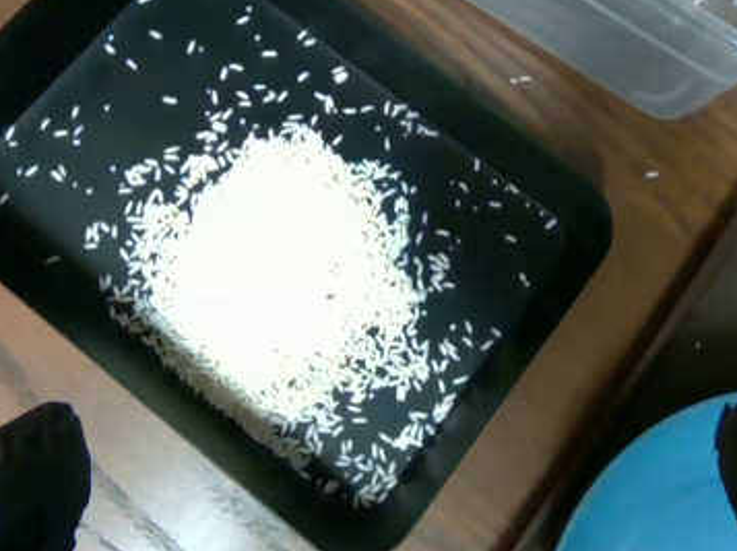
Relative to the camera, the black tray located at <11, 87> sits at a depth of 31.3 cm.
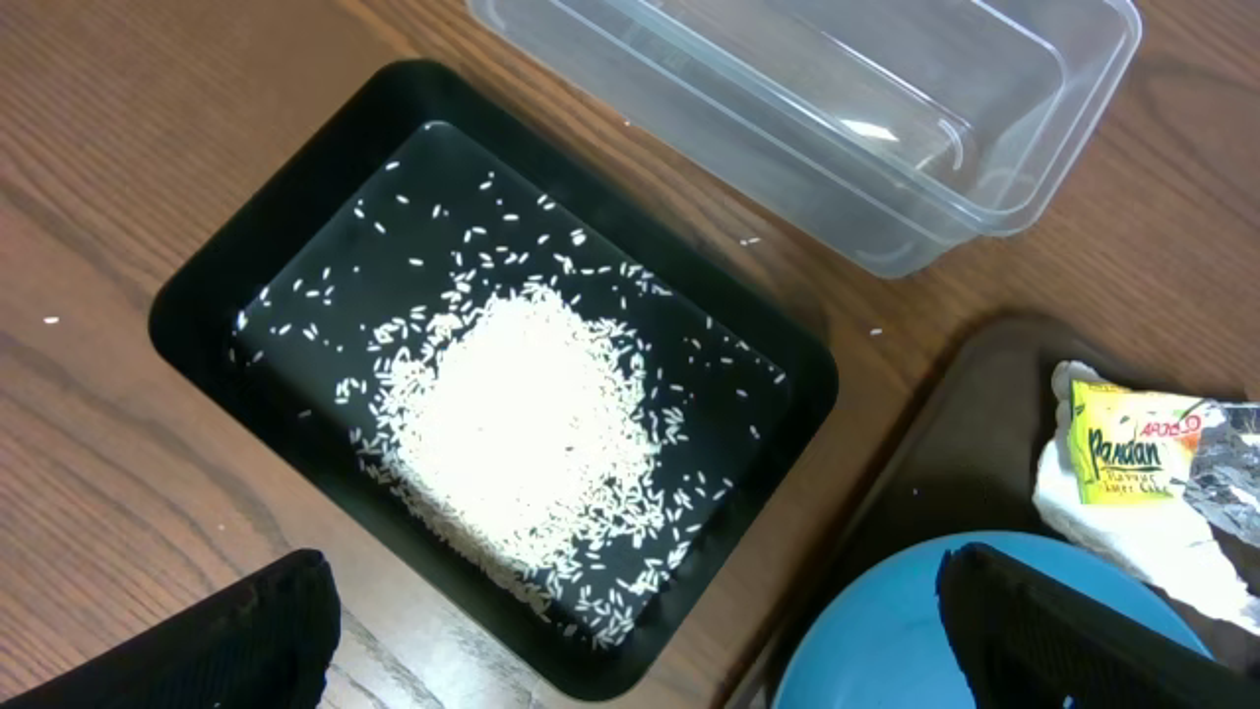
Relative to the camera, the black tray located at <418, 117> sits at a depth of 34.0 cm.
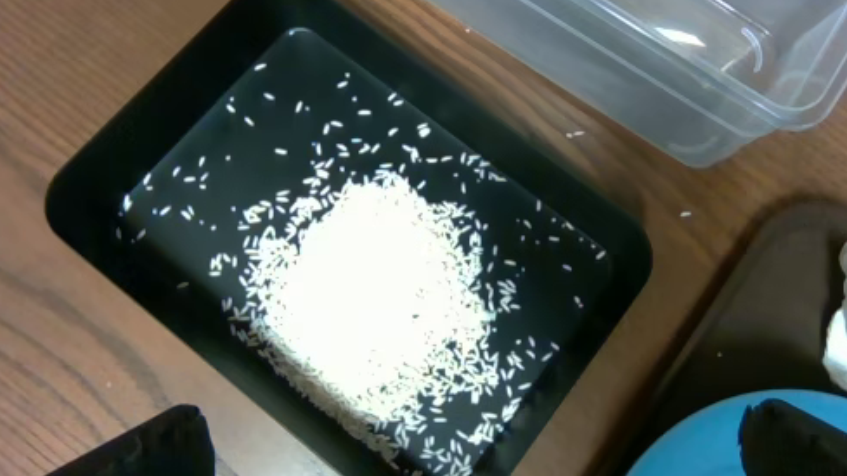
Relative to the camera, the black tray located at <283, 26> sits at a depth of 34.1 cm.
